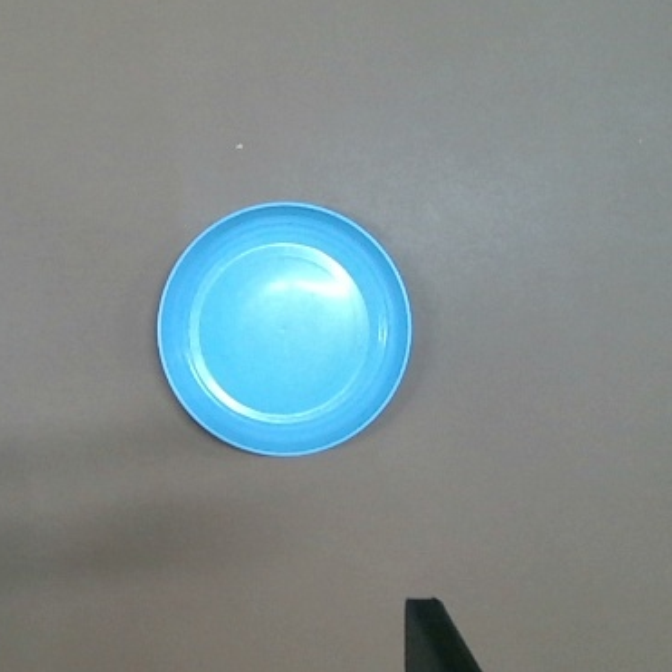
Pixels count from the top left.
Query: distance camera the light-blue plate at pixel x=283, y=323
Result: 55.8 cm
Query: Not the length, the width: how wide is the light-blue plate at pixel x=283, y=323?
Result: 19.6 cm
